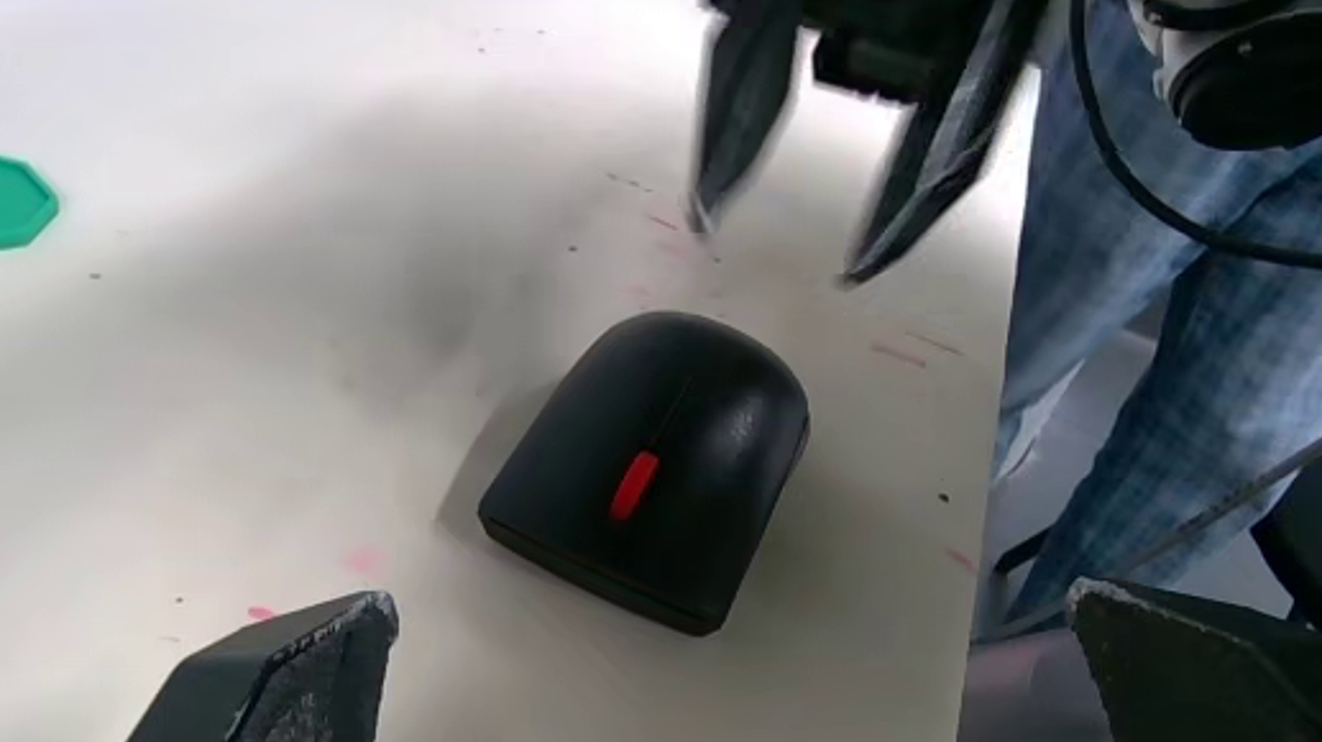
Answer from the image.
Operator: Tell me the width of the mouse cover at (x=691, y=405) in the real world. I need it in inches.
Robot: 2.4
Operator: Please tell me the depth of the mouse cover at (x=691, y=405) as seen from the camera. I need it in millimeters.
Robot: 247
